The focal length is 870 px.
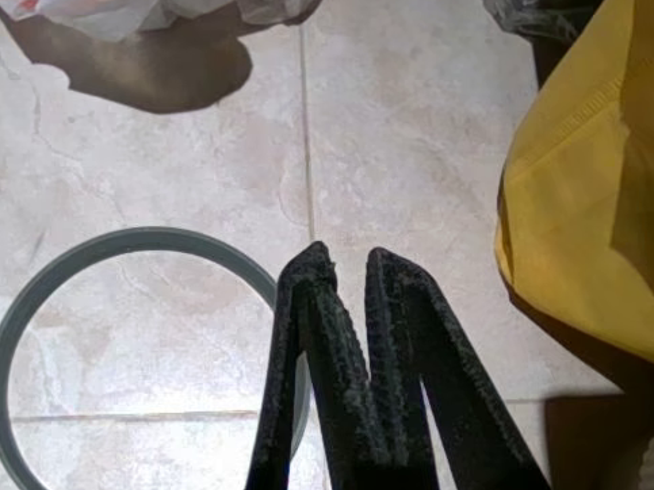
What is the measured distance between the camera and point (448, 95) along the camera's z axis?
0.811 meters

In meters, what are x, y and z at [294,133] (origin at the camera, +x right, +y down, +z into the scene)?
(-0.031, -0.097, 0.781)

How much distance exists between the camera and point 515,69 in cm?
82.8

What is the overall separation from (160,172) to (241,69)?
0.125 m

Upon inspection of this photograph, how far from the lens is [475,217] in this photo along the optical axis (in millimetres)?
767

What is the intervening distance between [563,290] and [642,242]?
0.087 meters

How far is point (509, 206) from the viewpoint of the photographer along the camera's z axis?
73.0 cm

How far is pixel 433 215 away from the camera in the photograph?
764 mm

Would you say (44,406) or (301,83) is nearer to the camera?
(44,406)

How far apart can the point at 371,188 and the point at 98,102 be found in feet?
0.835

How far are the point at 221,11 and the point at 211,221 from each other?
0.693 feet

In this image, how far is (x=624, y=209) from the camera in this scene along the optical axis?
0.616 m

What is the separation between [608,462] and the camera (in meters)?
0.698

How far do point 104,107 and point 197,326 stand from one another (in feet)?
0.723

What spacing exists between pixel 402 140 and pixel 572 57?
189mm

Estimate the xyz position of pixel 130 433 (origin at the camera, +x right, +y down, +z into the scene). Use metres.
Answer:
(-0.156, 0.149, 0.672)

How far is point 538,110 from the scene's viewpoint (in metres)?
0.695

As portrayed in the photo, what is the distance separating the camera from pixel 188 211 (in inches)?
29.33

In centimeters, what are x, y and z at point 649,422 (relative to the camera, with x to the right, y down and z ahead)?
(26.5, 14.8, 72.0)

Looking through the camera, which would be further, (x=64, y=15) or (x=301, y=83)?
(x=301, y=83)
